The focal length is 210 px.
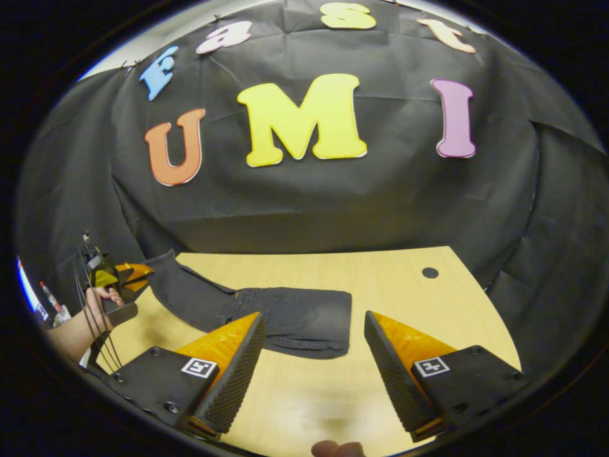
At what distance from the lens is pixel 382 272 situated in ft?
1.848

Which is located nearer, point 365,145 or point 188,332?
point 188,332

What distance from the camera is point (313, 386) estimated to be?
26.6cm

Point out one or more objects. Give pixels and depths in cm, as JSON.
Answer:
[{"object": "jeans", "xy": [262, 308], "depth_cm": 46.0}, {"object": "tabletop", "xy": [389, 279], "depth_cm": 52.8}]

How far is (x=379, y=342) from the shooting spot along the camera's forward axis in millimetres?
101

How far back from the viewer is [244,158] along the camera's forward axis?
23.37 inches

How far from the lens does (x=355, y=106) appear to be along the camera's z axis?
468 millimetres

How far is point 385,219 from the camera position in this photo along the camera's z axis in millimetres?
612

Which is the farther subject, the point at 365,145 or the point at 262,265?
the point at 262,265

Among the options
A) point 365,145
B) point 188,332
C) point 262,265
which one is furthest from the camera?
point 262,265

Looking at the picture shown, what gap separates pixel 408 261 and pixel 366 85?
634mm

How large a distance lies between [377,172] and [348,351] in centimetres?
52.9

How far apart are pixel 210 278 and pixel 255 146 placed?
20.30 inches

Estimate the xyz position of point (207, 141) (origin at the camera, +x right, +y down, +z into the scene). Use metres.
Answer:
(-0.335, -0.338, 0.578)

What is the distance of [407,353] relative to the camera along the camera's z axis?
3.05 inches

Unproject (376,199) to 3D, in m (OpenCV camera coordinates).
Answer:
(0.217, -0.100, 0.584)

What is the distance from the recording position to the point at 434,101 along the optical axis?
0.398 metres

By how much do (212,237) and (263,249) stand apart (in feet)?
0.722
